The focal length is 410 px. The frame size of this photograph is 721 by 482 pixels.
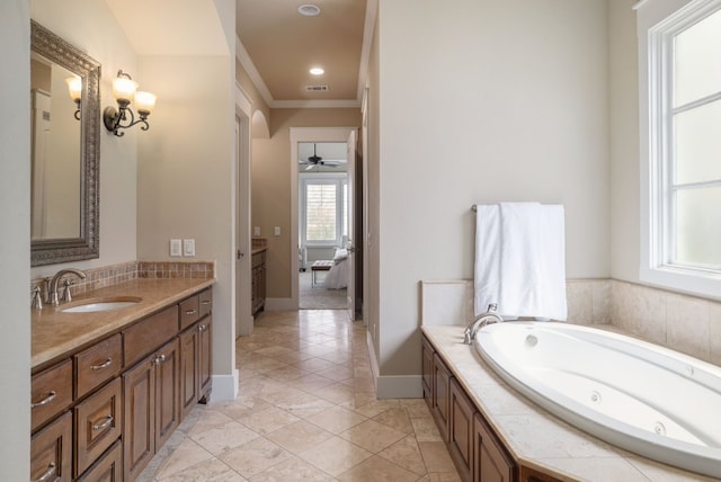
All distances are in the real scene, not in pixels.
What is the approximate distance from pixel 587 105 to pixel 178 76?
2.76 m

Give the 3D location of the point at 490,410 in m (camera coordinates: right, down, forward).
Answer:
(0.46, 0.60, 1.47)

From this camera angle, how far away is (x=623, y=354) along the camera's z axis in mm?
2152

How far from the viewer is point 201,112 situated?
9.12ft

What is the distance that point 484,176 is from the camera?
2799mm

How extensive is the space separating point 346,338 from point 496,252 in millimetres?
2177

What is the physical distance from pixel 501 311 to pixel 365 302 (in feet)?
6.88

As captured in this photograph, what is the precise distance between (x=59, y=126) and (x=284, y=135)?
381cm

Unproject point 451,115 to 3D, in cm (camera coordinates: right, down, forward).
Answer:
(61, -85, 279)

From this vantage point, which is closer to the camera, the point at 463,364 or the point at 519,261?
the point at 463,364

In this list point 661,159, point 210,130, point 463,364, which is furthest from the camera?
point 210,130

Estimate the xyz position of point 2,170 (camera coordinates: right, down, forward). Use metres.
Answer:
(-0.70, -0.14, 0.81)

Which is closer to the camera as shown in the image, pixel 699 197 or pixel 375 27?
pixel 699 197

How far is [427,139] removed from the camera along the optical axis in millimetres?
2789

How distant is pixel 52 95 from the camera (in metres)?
1.97

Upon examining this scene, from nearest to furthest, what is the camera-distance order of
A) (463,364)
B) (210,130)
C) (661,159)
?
(463,364) → (661,159) → (210,130)

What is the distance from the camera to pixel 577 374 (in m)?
2.32

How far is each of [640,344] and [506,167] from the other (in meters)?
1.31

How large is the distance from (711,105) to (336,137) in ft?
13.7

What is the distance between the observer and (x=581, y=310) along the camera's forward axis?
9.14 ft

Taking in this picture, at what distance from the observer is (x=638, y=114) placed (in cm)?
248

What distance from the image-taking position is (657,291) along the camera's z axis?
2.34 meters

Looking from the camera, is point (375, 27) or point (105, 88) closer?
point (105, 88)
